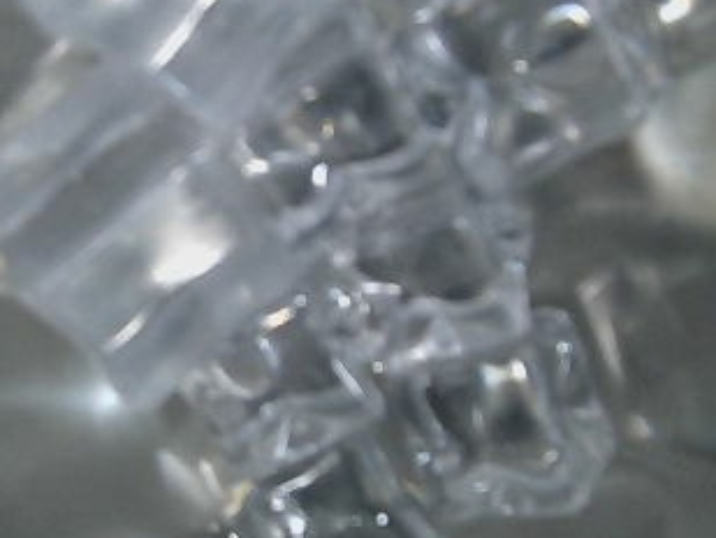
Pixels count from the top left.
the point at (383, 529) vs the point at (670, 202) farther:
The point at (670, 202)
the point at (38, 73) z distance from camera:
169 millimeters
camera range to the point at (3, 52):
168 millimeters
the point at (698, 311) z-depth:
185 millimeters
